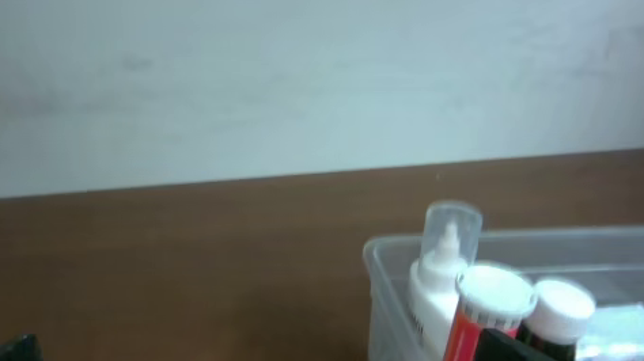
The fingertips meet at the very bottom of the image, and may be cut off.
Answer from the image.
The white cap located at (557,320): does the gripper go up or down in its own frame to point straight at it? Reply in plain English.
In gripper coordinates, the vertical direction toward the white cap located at (557,320) is down.

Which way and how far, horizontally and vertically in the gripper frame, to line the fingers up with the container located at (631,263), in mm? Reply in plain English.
The alignment correction needed for the container located at (631,263) in the tool frame is 285 millimetres to the right and 121 millimetres down.

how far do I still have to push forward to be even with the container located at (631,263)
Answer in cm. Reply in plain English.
The axial distance from the jaws to the container located at (631,263) is 21.1 centimetres.

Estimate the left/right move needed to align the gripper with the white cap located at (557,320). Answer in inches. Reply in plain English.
The left/right displacement of the white cap located at (557,320) relative to the tool tip is 6.1 inches to the right.

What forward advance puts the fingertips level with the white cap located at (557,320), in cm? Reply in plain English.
Projected onto the approach axis, the distance from the fingertips to the white cap located at (557,320) comes to 10.6 centimetres.

